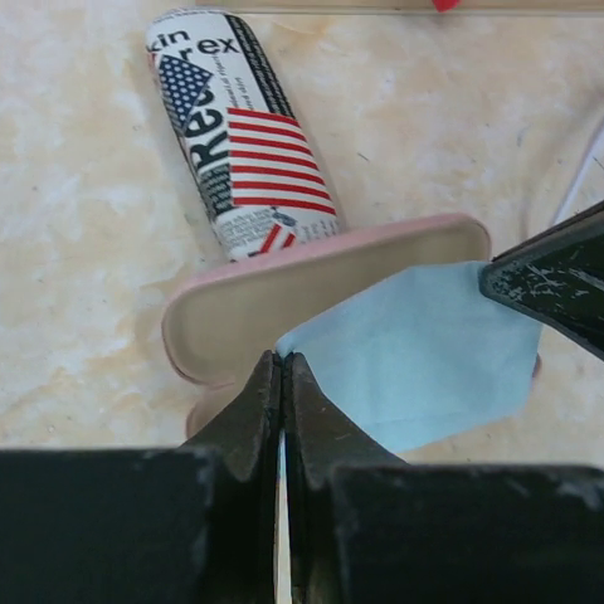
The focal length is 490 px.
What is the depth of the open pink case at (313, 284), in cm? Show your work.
True size ~ 13.4 cm
Edges: (174, 368), (425, 217)
Size in the image = sqrt((425 - 174)**2 + (368 - 217)**2) = 293 px
Depth = focal length * true size / size in the image = 490 * 13.4 / 293 = 22.4 cm
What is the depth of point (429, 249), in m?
0.231
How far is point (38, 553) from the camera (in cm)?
3.0
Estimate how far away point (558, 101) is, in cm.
30.8
